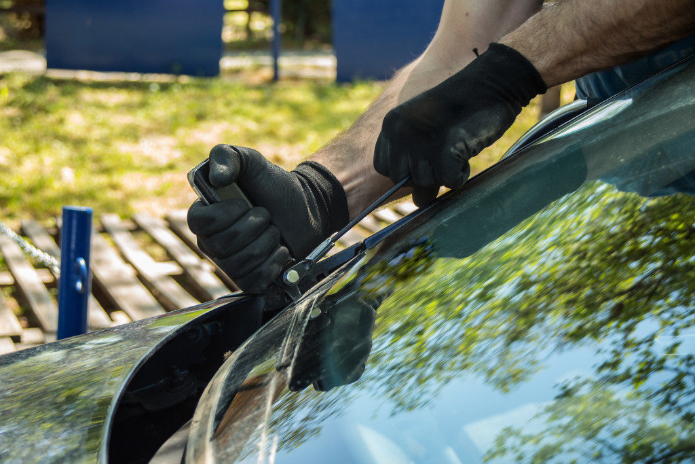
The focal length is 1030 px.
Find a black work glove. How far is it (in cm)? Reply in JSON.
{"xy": [455, 121], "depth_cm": 100.6}
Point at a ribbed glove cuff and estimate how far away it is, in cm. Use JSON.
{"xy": [325, 195], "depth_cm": 114.4}
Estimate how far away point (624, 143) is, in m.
0.880
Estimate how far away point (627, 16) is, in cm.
100.6
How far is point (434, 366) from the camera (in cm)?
78.9
